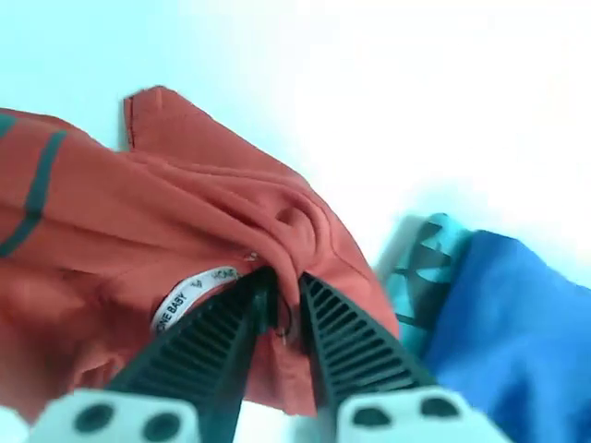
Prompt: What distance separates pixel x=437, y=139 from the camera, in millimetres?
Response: About 190mm.

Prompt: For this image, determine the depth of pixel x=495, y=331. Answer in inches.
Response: 6.0in, roughly.

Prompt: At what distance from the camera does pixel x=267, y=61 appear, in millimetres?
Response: The depth is 175mm.

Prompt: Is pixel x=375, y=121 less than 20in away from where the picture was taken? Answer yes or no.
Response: Yes

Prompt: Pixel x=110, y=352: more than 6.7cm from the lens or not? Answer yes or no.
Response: Yes

